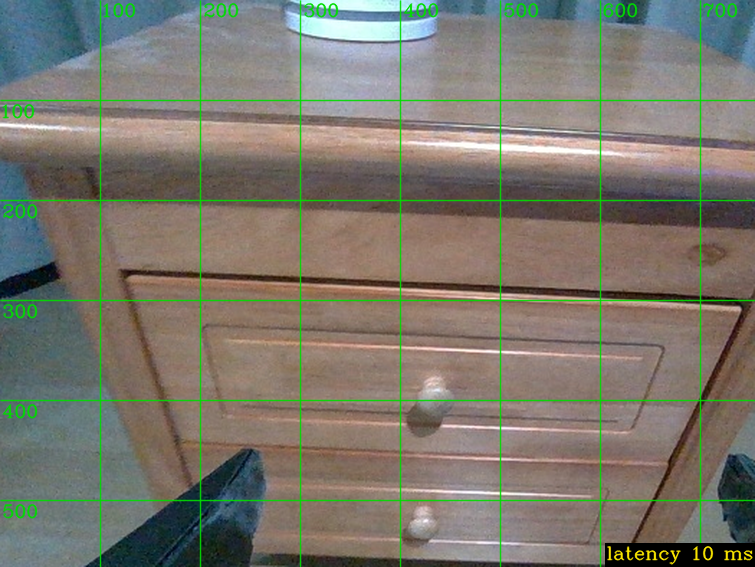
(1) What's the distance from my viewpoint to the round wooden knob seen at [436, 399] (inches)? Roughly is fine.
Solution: 15
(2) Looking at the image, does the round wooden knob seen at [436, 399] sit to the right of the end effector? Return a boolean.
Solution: false
